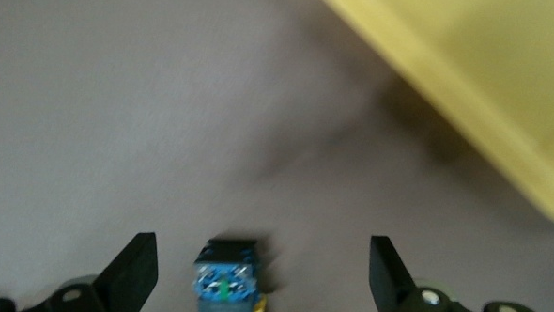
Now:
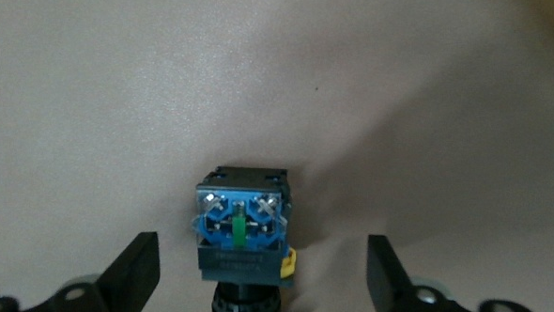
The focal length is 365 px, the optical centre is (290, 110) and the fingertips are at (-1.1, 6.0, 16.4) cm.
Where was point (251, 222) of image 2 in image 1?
[231, 284]
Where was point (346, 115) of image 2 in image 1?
[294, 200]
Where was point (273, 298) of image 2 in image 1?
out of view
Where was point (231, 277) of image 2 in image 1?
out of view
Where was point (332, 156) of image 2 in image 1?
[287, 229]
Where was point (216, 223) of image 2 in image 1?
[208, 286]
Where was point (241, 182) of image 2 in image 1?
[224, 256]
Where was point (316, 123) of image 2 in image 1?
[275, 207]
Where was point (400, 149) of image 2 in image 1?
[334, 220]
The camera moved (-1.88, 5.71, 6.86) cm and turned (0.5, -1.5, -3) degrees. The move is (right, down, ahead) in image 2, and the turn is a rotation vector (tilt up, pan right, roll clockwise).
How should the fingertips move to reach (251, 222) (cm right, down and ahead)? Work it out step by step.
Match in image 1: (231, 284)
Lens distortion: small
With the camera's turn undone = (231, 284) rotated by (-0.5, 1.5, 3) degrees = (231, 284)
Parallax in y = 284 - 222 = 62 px
Pixels from centre = 284 - 110 = 174 px
Depth = (focal length · move down - pixels from centre · move ahead) / parallax = (365 · 5.71 - 174 · 6.86) / 62 = (2084.15 - 1193.64) / 62 = 890.51 / 62 = 14.4 cm
Right of the camera = (x - centre x) · depth / focal length = (251 - 290) · 14.4 / 365 = -1.5 cm
Down from the camera = (y - centre y) · depth / focal length = (222 - 110) · 14.4 / 365 = 4.4 cm
From the fingertips = (right, down, depth) - fingertips = (-1.5, 4.4, 14.4) - (-1.1, 6.0, 16.4) = (-0.4, -1.6, -2.0) cm
Is that point where the fingertips would close? maybe
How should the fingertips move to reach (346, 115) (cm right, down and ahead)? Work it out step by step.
Match in image 1: (294, 200)
Lens distortion: small
With the camera's turn undone = (294, 200) rotated by (-0.5, 1.5, 3) degrees = (299, 204)
Parallax in y = 204 - 115 = 89 px
Pixels from centre = 204 - 110 = 94 px
Depth = (focal length · move down - pixels from centre · move ahead) / parallax = (365 · 5.71 - 94 · 6.86) / 89 = (2084.15 - 644.84) / 89 = 1439.31 / 89 = 16.2 cm
Right of the camera = (x - centre x) · depth / focal length = (346 - 290) · 16.2 / 365 = 2.5 cm
Down from the camera = (y - centre y) · depth / focal length = (115 - 110) · 16.2 / 365 = 0.2 cm
From the fingertips = (right, down, depth) - fingertips = (2.5, 0.2, 16.2) - (-1.1, 6.0, 16.4) = (3.6, -5.8, -0.2) cm
Is that point where the fingertips would close? no
